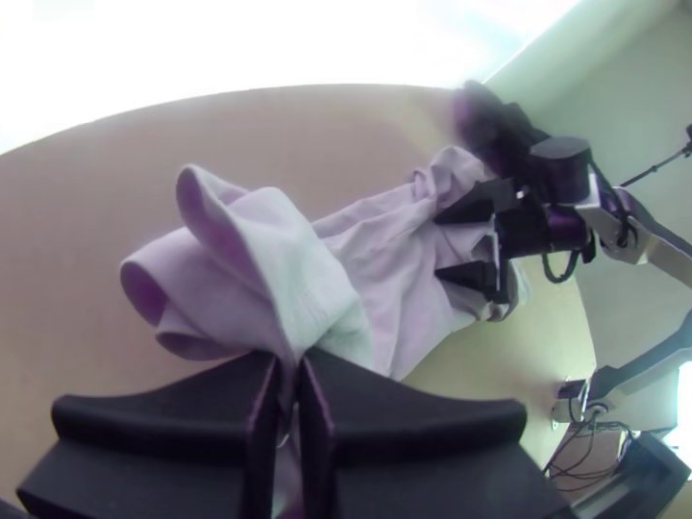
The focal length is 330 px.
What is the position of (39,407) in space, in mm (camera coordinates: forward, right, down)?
(168, -251, 128)

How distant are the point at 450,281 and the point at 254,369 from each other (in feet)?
1.175

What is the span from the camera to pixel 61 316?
203 millimetres

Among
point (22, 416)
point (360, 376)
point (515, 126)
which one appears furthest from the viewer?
point (515, 126)

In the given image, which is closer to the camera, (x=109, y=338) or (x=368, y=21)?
(x=109, y=338)

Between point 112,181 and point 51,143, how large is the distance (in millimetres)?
98

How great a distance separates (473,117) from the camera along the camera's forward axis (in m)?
0.537

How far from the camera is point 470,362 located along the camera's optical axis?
0.411m

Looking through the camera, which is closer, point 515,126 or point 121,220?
point 121,220

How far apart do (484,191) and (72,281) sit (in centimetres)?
45.7

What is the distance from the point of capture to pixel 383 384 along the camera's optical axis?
6.6 centimetres

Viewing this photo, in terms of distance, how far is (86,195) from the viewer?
24.2 cm

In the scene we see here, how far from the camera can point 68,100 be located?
29.4 cm

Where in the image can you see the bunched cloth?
(329, 297)

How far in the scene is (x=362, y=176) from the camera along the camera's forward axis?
16.28 inches

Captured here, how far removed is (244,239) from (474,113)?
57.9 centimetres

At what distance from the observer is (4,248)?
0.184 meters

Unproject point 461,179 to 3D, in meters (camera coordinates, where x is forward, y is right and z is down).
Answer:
(0.437, 0.165, -0.111)
